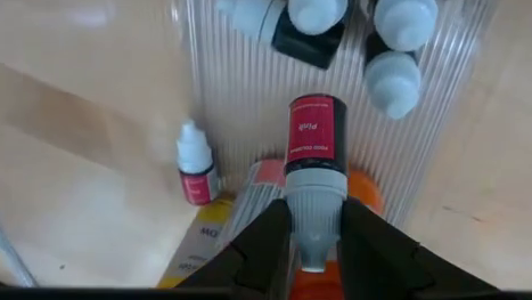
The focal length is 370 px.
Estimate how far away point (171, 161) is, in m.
0.220
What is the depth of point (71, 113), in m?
0.217
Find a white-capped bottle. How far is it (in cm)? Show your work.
Location: (198, 172)
Edges: (185, 122), (205, 203)
Apparent size = √((205 − 185)² + (203 − 122)²) = 83 px
Physical size ≈ 4.6 cm
Depth = focal length × physical size ÷ apparent size = 370 × 4.6 ÷ 83 = 20.5 cm
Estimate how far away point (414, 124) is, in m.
0.168
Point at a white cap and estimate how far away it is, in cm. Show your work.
Location: (406, 13)
Edges: (375, 9), (435, 21)
Apparent size = √((435 − 375)² + (21 − 9)²) = 61 px
Physical size ≈ 2.0 cm
Depth = focal length × physical size ÷ apparent size = 370 × 2.0 ÷ 61 = 12.1 cm
